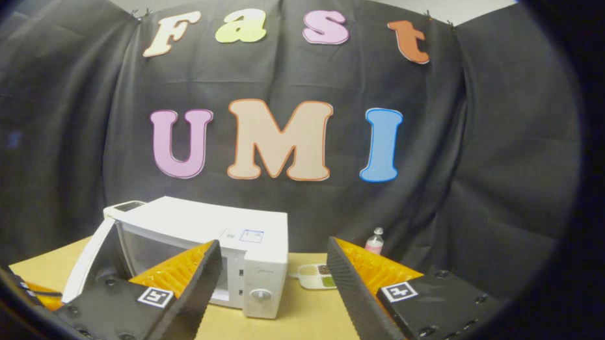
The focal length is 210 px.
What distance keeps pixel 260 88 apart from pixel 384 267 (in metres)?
0.780

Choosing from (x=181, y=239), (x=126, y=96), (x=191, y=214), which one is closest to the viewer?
(x=181, y=239)

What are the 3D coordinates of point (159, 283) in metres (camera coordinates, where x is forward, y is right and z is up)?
(0.073, -0.069, -0.069)

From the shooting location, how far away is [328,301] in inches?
20.19

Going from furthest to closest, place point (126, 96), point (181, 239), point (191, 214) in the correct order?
point (126, 96) > point (191, 214) > point (181, 239)

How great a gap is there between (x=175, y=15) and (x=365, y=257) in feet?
4.350

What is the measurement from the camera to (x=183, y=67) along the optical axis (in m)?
0.678

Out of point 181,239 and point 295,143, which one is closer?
point 181,239

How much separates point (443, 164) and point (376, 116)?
0.412 m

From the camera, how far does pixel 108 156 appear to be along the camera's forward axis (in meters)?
0.649

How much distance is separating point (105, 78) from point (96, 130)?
30.1cm

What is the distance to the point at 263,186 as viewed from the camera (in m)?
0.775

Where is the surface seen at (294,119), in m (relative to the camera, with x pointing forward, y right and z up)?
(0.752, -0.027, 0.209)

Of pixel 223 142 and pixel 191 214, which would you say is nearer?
pixel 191 214

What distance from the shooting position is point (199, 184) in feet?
2.478

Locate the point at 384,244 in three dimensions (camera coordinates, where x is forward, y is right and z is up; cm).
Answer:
(86.0, 38.6, -39.2)

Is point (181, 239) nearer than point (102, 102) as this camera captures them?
Yes

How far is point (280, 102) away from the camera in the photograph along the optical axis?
2.436 feet

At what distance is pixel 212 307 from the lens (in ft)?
1.270

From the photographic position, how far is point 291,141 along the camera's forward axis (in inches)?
29.90

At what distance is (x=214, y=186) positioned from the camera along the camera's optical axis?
762mm

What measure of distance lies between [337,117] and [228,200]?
0.561 meters

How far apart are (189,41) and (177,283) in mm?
1035
